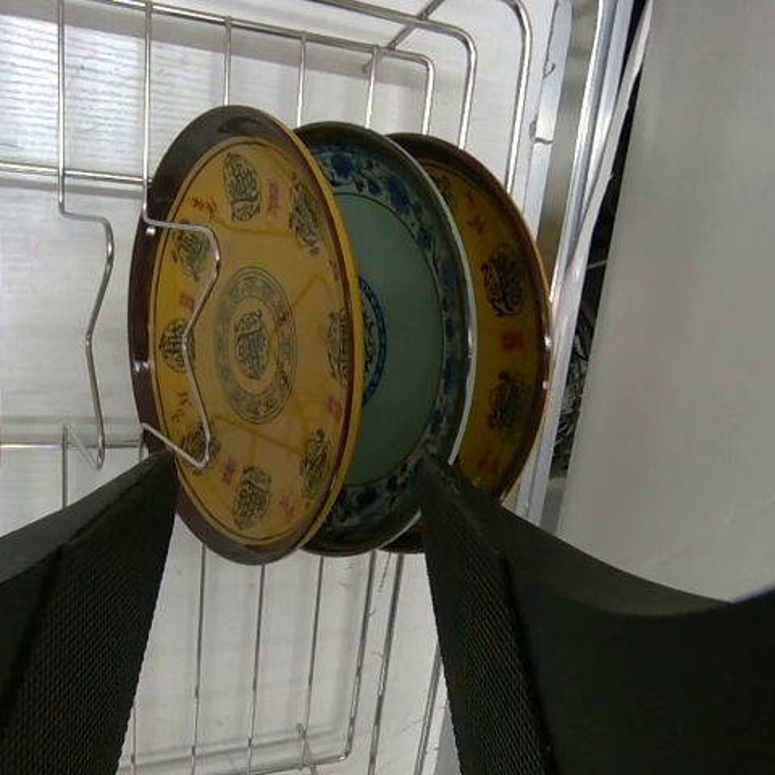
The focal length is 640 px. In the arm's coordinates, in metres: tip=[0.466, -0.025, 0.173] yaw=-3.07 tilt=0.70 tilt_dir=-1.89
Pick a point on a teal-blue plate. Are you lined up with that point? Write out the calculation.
Teal-blue plate: at (407, 246)
Spot straight below the gripper: (231, 384)
Offset right in the image ≈ 0.051 m
Offset up in the image ≈ 0.050 m
Image right, in the arm's axes = (cos(yaw), sin(yaw)) = (cos(-3.07), sin(-3.07)) = (-0.997, -0.072)
Image up, in the arm's axes = (-sin(yaw), cos(yaw)) = (0.072, -0.997)
Move = offset right · image right + offset up · image up = 0.051 · (-0.997, -0.072) + 0.050 · (0.072, -0.997) = (-0.047, -0.054) m
Target = tip + move = (0.466, -0.025) + (-0.047, -0.054) = (0.419, -0.079) m
Length of the move = √((-0.047)² + (-0.054)²) = 0.072 m
Lined up (within 0.02 m)? 0.072 ≥ 0.02, so no
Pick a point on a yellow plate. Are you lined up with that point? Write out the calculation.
Yellow plate: at (507, 275)
Spot straight below the gripper: (231, 384)
Offset right in the image ≈ 0.078 m
Offset up in the image ≈ 0.042 m
Image right, in the arm's axes = (cos(yaw), sin(yaw)) = (cos(-3.07), sin(-3.07)) = (-0.997, -0.072)
Image up, in the arm's axes = (-sin(yaw), cos(yaw)) = (0.072, -0.997)
Move = offset right · image right + offset up · image up = 0.078 · (-0.997, -0.072) + 0.042 · (0.072, -0.997) = (-0.075, -0.047) m
Target = tip + move = (0.466, -0.025) + (-0.075, -0.047) = (0.391, -0.072) m
Length of the move = √((-0.075)² + (-0.047)²) = 0.089 m
Lined up (within 0.02 m)? 0.089 ≥ 0.02, so no
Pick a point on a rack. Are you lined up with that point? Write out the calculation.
Rack: at (360, 588)
Spot straight below the gripper: (231, 384)
Offset right in the image ≈ 0.082 m
Offset up in the image ≈ -0.141 m
Image right, in the arm's axes = (cos(yaw), sin(yaw)) = (cos(-3.07), sin(-3.07)) = (-0.997, -0.072)
Image up, in the arm's axes = (-sin(yaw), cos(yaw)) = (0.072, -0.997)
Move = offset right · image right + offset up · image up = 0.082 · (-0.997, -0.072) + (-0.141) · (0.072, -0.997) = (-0.092, 0.135) m
Target = tip + move = (0.466, -0.025) + (-0.092, 0.135) = (0.374, 0.110) m
Length of the move = √((-0.092)² + 0.135²) = 0.163 m
Lined up (within 0.02 m)? 0.163 ≥ 0.02, so no
